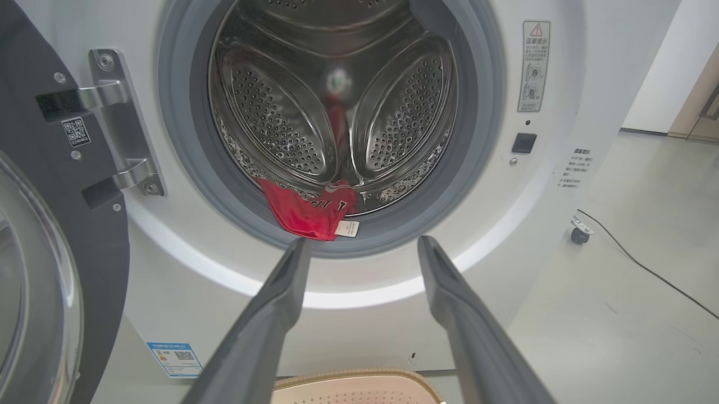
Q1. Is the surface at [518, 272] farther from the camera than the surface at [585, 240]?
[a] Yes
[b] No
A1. [b] No

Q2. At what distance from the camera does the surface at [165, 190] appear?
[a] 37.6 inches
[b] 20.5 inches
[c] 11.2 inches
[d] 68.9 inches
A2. [c] 11.2 inches

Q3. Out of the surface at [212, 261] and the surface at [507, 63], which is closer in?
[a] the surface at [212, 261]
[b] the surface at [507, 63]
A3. [b] the surface at [507, 63]

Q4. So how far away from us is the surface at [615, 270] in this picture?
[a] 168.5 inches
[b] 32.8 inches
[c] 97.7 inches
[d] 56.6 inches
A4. [b] 32.8 inches

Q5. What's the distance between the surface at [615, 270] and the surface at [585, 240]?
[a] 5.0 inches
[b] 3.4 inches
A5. [a] 5.0 inches

